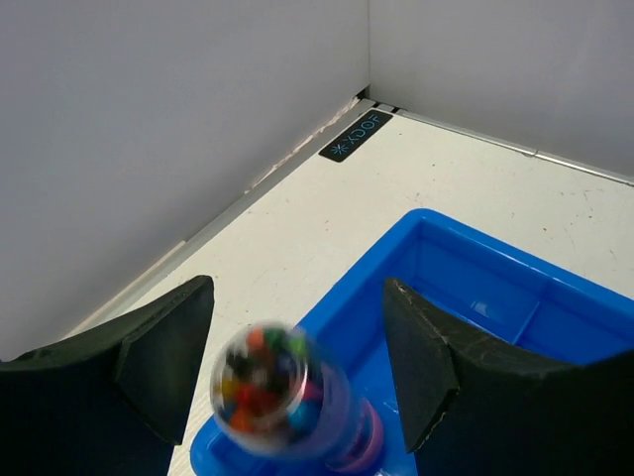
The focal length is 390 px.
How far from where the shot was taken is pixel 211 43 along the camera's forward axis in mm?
328

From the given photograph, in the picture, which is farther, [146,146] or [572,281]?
[146,146]

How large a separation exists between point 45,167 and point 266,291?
0.186 metres

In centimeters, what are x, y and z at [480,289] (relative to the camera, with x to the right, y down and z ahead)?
(11.0, 3.0, 24.8)

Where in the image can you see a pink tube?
(282, 397)

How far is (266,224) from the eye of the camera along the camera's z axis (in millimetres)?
381

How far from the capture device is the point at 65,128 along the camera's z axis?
26.9cm

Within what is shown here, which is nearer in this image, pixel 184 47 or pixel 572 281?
pixel 572 281

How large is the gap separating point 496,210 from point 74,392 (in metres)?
0.359

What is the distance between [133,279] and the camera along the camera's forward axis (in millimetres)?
366

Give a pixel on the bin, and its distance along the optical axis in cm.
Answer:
[515, 288], 22.7 cm

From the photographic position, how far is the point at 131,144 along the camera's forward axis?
311 mm

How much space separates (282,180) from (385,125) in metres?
0.147

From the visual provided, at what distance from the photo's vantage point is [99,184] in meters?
0.305

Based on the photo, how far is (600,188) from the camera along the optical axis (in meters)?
0.351

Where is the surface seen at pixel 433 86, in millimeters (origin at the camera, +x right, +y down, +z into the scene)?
(155, -193, 483)

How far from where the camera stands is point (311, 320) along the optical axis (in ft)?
0.691

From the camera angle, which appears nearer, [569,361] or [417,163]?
[569,361]

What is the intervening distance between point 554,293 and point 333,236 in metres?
0.189
